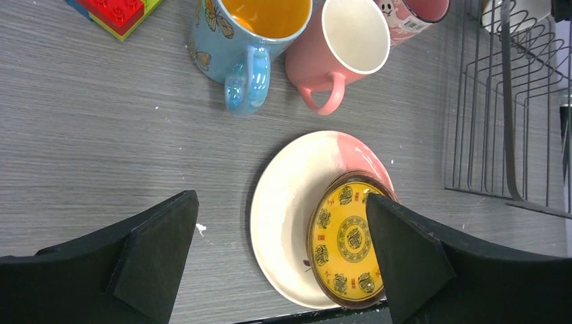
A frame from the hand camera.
Q: Relative to the blue handle seen at (247, 82), how far left/right, up/down and forward/back is the large plate seen at (326, 153), using the camera's directions?
A: 0.081 meters to the right, 0.051 meters down, 0.130 meters forward
Q: If the blue handle stays put, which way does the pink mug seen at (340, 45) go to reach it, right or left?
A: Left
Q: Relative to where the large plate seen at (326, 153) is in the frame, is the yellow plate seen at (344, 266) up or down?
A: Down
